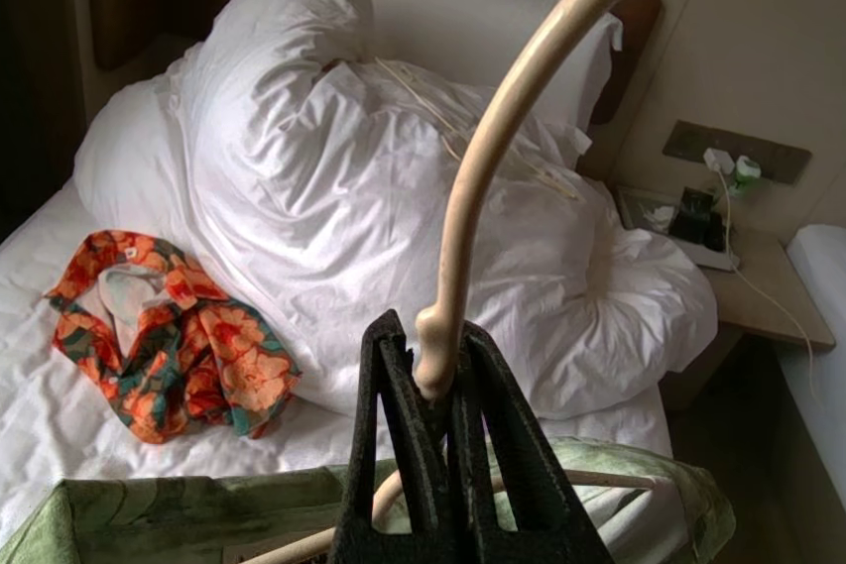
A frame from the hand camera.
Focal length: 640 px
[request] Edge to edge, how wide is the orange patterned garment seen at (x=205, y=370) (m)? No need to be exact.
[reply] The orange patterned garment seen at (x=205, y=370) is approximately 0.23 meters in width.
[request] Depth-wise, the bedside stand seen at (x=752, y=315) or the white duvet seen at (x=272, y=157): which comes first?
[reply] When the bedside stand seen at (x=752, y=315) and the white duvet seen at (x=272, y=157) are compared by distance to the camera, the closer is the white duvet.
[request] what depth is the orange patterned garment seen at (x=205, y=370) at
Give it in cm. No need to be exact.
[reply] The depth of the orange patterned garment seen at (x=205, y=370) is 87 centimeters.
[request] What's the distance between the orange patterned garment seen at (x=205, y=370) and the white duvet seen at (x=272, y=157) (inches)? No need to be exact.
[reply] Measured in 3D, the distance from the orange patterned garment seen at (x=205, y=370) to the white duvet seen at (x=272, y=157) is 12 inches.
